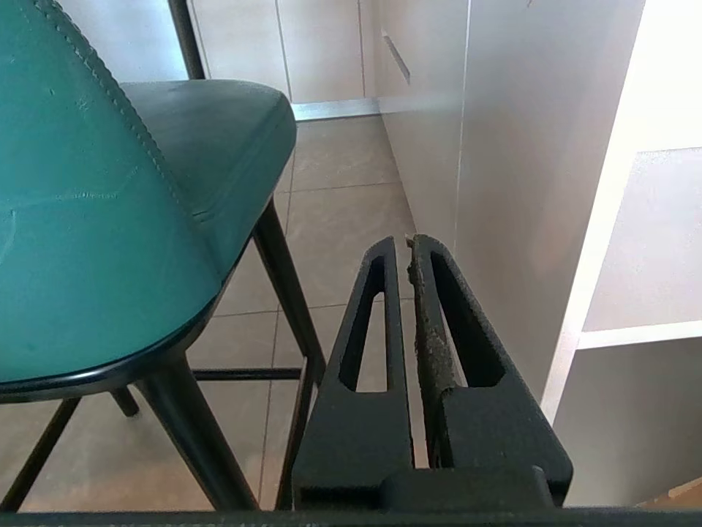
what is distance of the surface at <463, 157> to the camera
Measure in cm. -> 65.3 centimeters
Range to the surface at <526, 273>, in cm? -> 44.1 centimeters
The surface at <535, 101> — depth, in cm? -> 38.2 centimeters
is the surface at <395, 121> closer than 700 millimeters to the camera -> No
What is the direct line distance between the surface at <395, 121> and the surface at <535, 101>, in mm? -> 1111 millimeters
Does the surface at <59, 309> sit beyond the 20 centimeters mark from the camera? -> Yes
